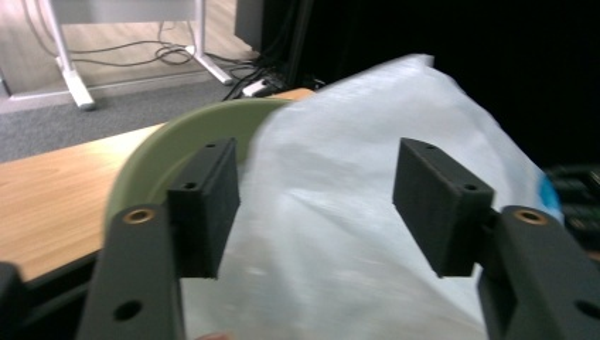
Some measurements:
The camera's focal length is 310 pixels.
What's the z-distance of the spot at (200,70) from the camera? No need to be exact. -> ~75 inches
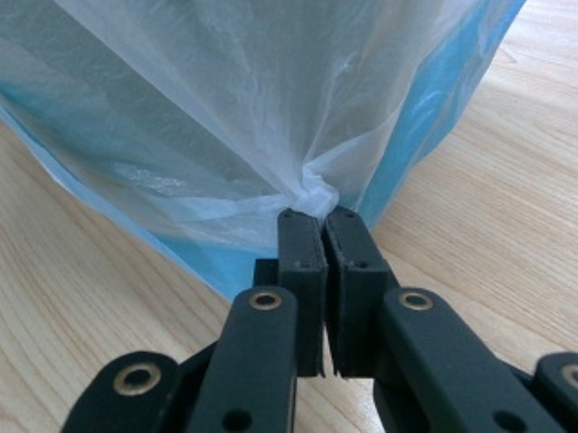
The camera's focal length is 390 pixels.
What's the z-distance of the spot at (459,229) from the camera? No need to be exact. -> ~6 inches
